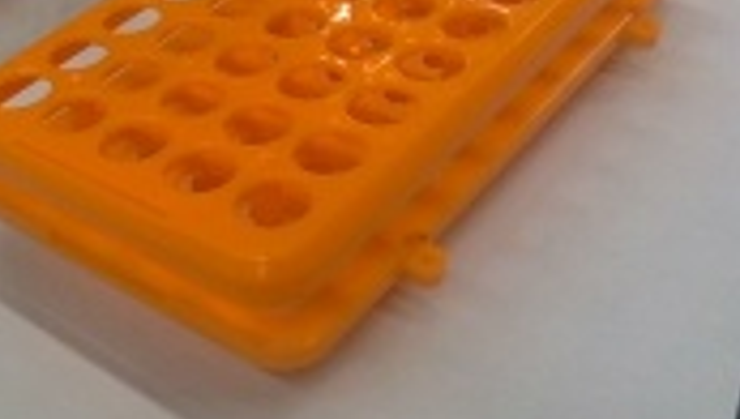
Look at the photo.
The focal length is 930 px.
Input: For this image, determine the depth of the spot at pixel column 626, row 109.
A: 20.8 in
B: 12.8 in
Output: B: 12.8 in
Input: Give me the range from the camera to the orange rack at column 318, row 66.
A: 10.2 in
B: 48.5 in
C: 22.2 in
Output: A: 10.2 in
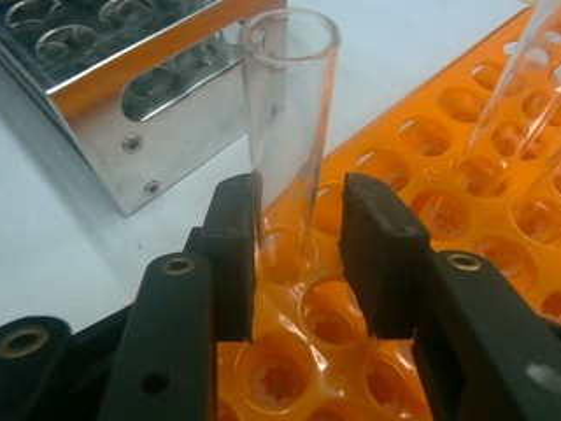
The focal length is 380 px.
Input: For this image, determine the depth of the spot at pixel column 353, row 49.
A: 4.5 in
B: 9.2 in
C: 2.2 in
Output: B: 9.2 in
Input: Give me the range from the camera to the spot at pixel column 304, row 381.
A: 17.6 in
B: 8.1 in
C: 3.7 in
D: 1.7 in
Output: C: 3.7 in
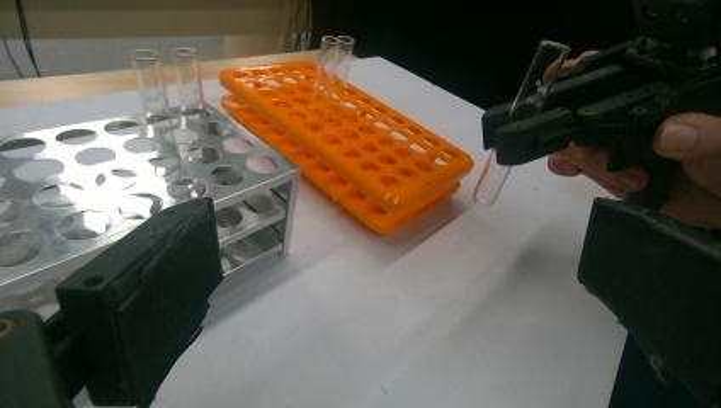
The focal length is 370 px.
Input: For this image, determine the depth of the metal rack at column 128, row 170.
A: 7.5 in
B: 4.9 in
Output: A: 7.5 in
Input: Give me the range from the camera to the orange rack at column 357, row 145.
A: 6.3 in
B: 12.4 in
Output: B: 12.4 in
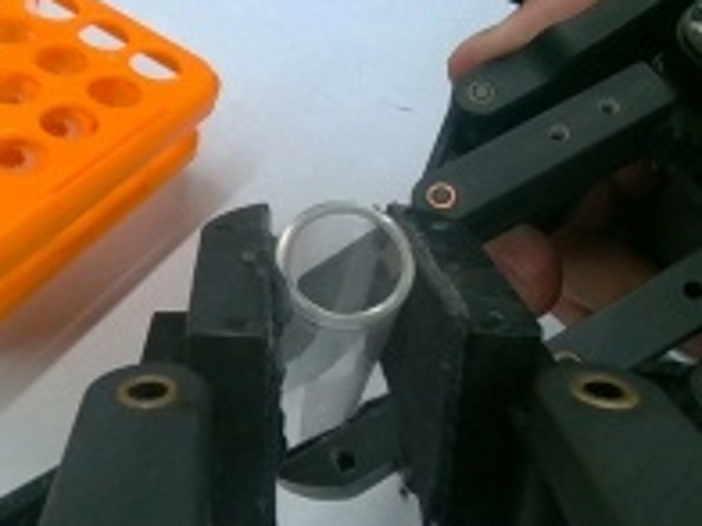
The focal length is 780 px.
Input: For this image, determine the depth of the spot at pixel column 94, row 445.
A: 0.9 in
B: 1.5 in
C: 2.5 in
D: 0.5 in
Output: C: 2.5 in
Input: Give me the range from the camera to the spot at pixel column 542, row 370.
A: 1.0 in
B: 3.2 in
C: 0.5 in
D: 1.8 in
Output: B: 3.2 in
